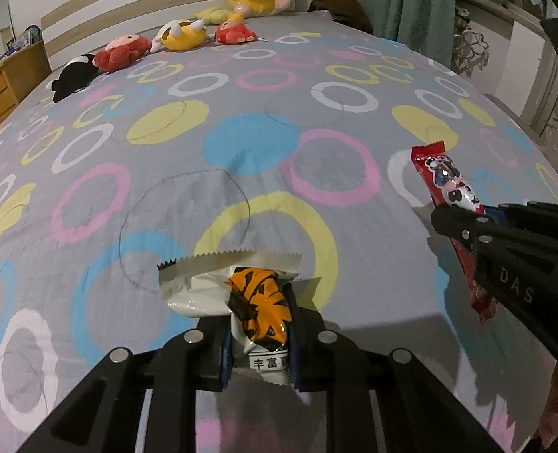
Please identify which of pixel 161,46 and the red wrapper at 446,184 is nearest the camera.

the red wrapper at 446,184

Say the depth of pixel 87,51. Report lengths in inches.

~36.7 inches

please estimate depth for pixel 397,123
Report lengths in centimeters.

~28.1 centimeters

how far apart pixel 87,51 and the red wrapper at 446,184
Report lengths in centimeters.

~196.2 centimeters

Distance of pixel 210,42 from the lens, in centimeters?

~59.5 centimeters

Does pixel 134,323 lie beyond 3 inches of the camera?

yes

